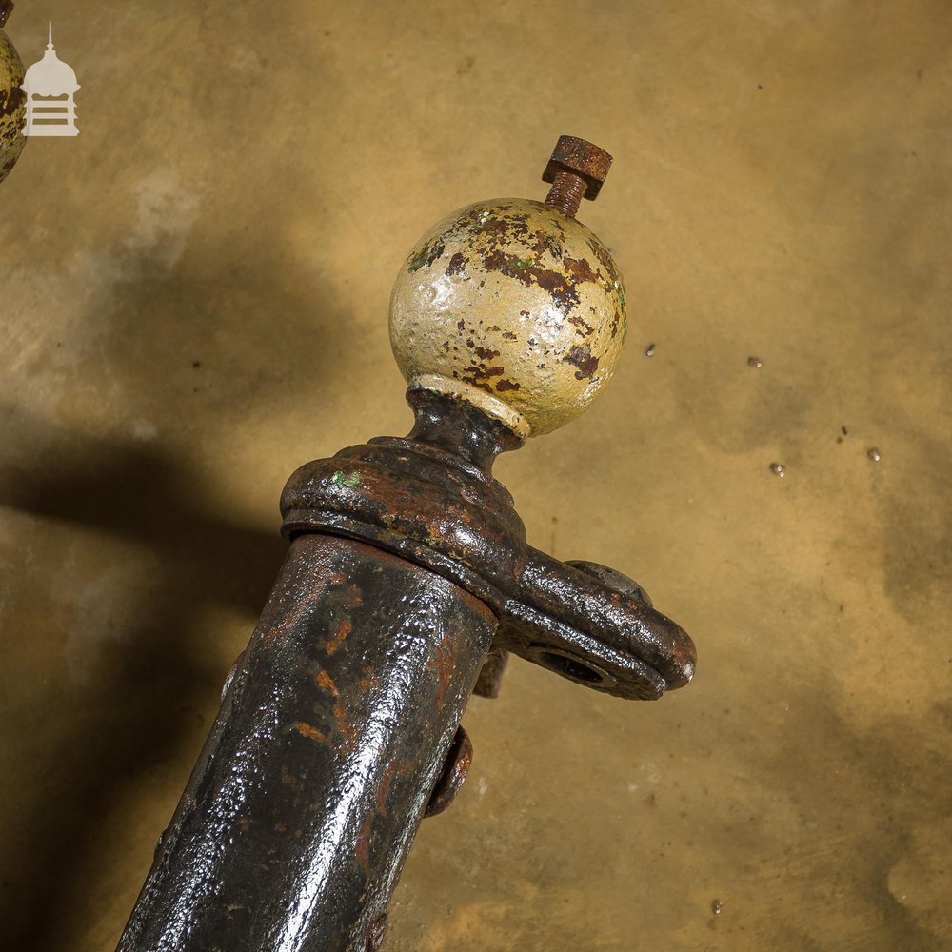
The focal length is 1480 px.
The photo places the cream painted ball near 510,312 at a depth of 53.5 centimetres.
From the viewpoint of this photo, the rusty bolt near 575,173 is 58.1 centimetres away.
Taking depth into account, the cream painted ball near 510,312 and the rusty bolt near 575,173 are 8.0 centimetres apart.
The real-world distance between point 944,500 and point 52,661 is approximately 43.3 centimetres.
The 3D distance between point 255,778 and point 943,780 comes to 35.4 centimetres.
